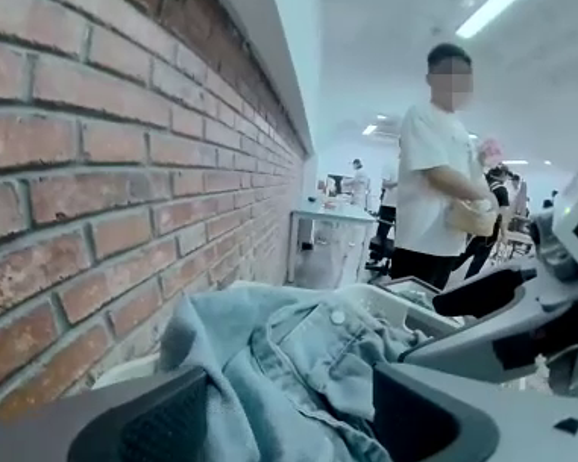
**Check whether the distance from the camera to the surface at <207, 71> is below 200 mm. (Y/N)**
N.

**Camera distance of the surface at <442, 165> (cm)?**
Roughly 71.9 cm.

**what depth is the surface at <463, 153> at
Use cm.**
It's 74.7 cm away.

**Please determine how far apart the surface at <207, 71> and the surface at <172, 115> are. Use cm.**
16.9 cm

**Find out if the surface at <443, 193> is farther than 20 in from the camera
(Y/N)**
Y.

